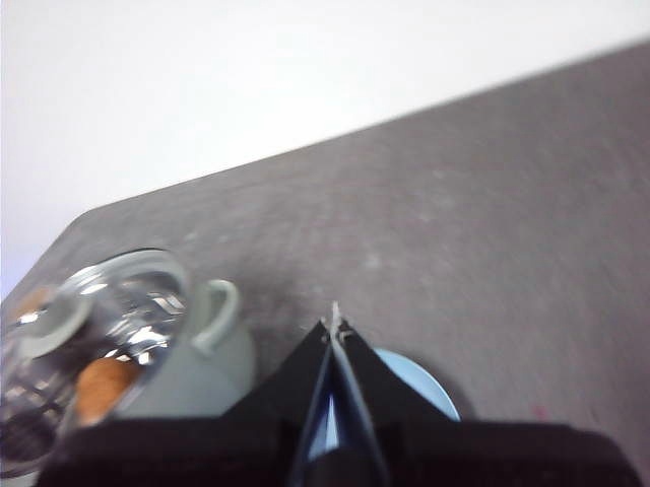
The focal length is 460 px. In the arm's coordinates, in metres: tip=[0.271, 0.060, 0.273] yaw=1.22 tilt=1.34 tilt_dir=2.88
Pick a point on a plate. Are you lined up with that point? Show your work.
Plate: pixel (432, 390)
Going straight down, the gripper lands: below the picture
Gap right in the picture ≈ 0.000 m
Gap up in the picture ≈ 0.139 m
Picture right, in the arm's axes = (cos(yaw), sin(yaw)) = (cos(1.22), sin(1.22)) = (0.344, 0.939)
Picture up, in the arm's axes = (-sin(yaw), cos(yaw)) = (-0.939, 0.344)
Move = gap right * picture right + gap up * picture up = 0.000 * (0.344, 0.939) + 0.139 * (-0.939, 0.344) = (-0.131, 0.048) m
New position = tip + move = (0.271, 0.060) + (-0.131, 0.048) = (0.140, 0.108) m
Distance to move = sqrt((-0.131)^2 + 0.048^2) = 0.140 m
Lined up (within 0.02 m)? 0.140 >= 0.02, so no
